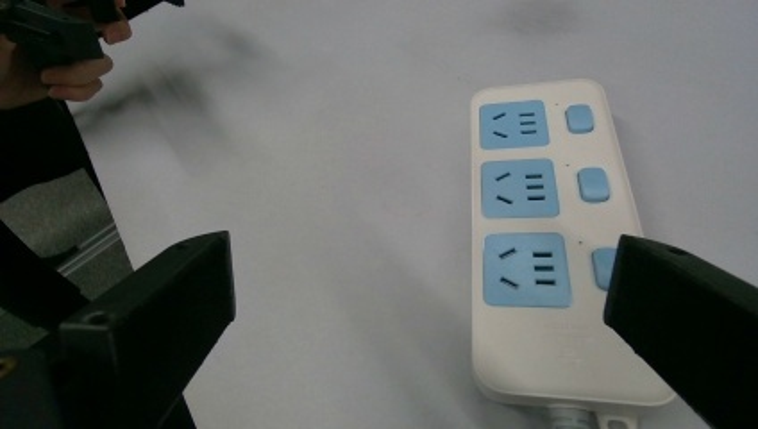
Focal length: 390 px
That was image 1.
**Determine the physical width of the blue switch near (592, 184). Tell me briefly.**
Best guess: 12mm.

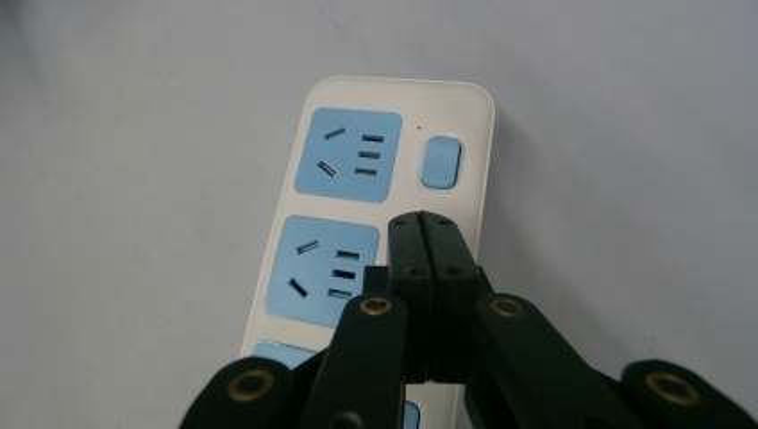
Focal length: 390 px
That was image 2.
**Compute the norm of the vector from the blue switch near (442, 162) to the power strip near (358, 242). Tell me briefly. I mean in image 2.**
Roughly 38mm.

